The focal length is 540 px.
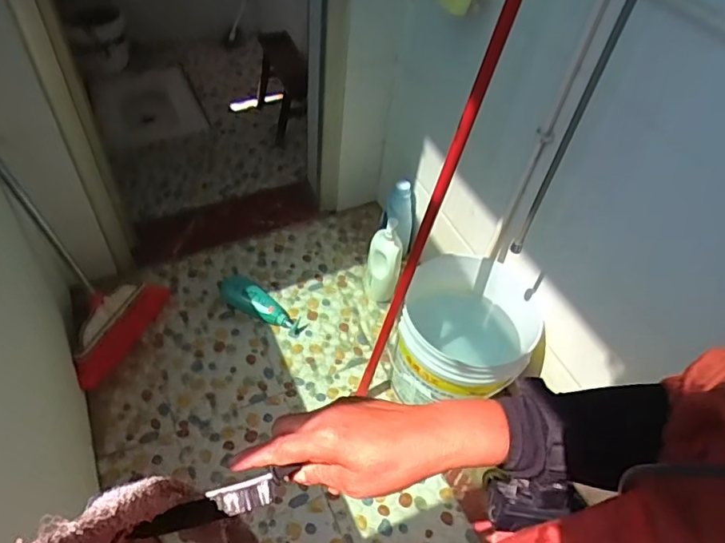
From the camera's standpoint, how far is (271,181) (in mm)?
1984

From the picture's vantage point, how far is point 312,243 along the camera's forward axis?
71.68 inches

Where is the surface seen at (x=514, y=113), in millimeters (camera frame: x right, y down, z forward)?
(339, -355, 1234)

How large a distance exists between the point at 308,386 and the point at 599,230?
839mm

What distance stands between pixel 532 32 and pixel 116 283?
4.465ft

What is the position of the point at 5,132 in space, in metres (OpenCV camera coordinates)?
(-0.800, -0.313, 1.158)

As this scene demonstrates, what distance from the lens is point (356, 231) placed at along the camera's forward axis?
75.85 inches

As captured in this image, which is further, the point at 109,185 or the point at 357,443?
the point at 109,185

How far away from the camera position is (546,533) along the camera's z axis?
26.8 centimetres

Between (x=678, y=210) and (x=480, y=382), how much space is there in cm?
52.9

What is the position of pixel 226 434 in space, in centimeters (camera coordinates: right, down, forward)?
(-35.5, 42.6, 138.0)

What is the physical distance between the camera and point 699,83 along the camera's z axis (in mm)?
901

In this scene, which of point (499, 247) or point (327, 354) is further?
point (327, 354)

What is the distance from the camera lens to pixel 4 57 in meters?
1.068

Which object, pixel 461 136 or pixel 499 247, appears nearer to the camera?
pixel 461 136

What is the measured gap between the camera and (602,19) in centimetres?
93.9

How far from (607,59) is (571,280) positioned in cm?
51.0

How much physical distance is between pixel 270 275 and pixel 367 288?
31.7 cm

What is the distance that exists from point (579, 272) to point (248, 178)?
1237mm

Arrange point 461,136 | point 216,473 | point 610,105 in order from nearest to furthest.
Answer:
1. point 610,105
2. point 461,136
3. point 216,473

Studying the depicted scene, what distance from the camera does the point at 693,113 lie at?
94.6 centimetres

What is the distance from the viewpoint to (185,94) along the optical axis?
2280 mm

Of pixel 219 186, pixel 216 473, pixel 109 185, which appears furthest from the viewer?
pixel 219 186
